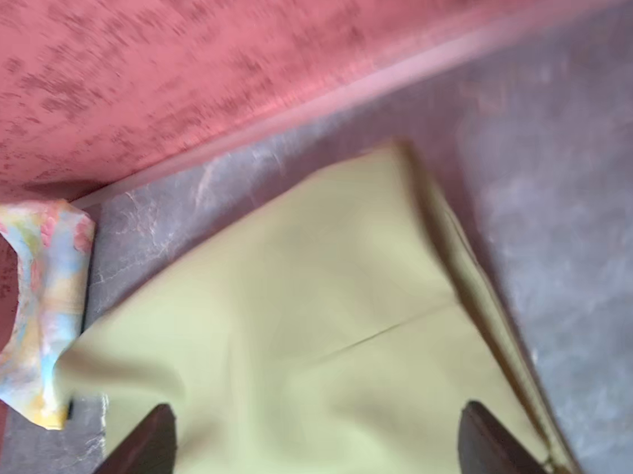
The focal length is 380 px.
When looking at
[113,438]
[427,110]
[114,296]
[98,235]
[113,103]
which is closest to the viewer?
[427,110]

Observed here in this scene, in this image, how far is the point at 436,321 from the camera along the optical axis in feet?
0.642

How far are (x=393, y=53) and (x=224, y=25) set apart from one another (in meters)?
0.111

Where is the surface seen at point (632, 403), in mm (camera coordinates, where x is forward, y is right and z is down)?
(158, 127, 62)

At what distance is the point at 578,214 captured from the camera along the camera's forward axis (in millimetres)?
177

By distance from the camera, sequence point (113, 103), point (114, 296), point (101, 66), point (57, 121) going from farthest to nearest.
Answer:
point (114, 296) → point (57, 121) → point (113, 103) → point (101, 66)

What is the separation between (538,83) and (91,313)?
48.3cm

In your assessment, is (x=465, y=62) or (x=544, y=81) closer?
(x=544, y=81)

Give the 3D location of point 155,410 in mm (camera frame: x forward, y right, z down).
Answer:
(92, -38, 38)

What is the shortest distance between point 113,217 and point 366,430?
38.8 centimetres

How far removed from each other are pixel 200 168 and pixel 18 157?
23.6cm

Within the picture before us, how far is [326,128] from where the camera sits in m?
0.274

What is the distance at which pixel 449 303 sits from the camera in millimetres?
193

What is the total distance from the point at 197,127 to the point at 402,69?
20.8 cm

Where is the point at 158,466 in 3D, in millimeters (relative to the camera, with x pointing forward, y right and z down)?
(88, -36, 48)

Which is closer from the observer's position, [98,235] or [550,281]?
[550,281]

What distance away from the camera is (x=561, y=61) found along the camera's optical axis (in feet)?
0.618

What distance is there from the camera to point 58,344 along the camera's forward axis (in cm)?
42.8

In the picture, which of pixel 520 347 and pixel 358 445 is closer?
pixel 520 347

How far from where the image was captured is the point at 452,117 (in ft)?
0.717

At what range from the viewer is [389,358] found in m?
0.206

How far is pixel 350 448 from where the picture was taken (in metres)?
0.209

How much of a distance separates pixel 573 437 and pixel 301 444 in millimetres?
133
